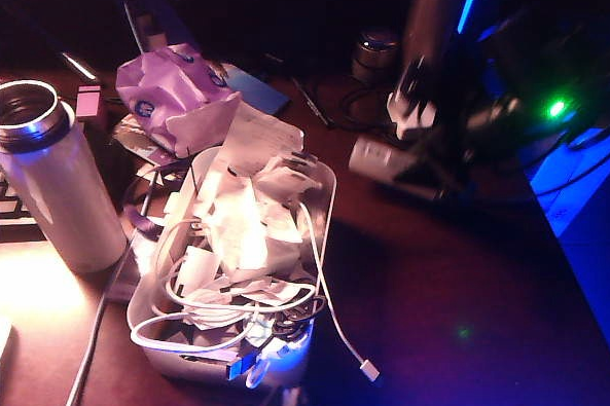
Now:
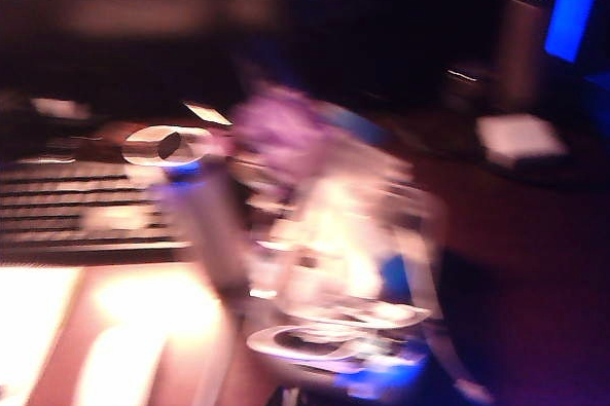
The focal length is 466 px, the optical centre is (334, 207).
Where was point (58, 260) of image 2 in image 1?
out of view
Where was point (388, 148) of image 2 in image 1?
[285, 115]
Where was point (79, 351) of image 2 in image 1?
out of view
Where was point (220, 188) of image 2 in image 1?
[84, 156]
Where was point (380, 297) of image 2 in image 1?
[273, 276]
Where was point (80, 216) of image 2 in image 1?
out of view
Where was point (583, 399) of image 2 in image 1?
[468, 365]
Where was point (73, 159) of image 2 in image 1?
out of view
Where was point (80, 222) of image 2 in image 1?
out of view
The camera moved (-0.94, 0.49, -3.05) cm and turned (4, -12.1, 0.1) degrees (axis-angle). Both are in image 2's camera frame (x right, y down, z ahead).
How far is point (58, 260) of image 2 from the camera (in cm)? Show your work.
Match in image 1: out of view, so can't triangulate
Depth ≈ 59.1 cm
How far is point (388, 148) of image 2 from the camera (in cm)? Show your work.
Match in image 1: (285, 115)
Lens distortion: small
With the camera's turn undone = (285, 115) rotated by (-4, 12.1, -0.1) degrees = (384, 148)
Shift in x = 384 - 388 = -4 px, too small to triangulate
Depth ≈ 70.6 cm
